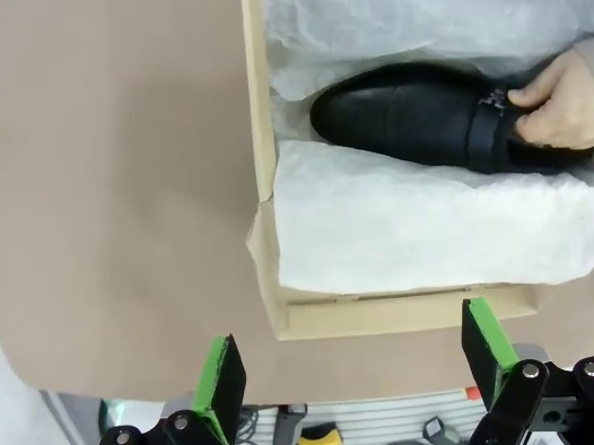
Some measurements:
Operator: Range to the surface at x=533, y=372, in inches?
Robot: Roughly 3.4 in from the viewpoint.
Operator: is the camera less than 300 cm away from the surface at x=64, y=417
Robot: Yes.
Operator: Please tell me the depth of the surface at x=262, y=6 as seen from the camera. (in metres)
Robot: It's roughly 0.278 m from the lens.
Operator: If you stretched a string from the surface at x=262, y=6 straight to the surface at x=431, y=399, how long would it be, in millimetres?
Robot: 781 mm or so.
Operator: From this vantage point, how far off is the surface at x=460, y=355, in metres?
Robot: I'd say 0.541 m.
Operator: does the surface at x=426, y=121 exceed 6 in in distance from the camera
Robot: Yes.
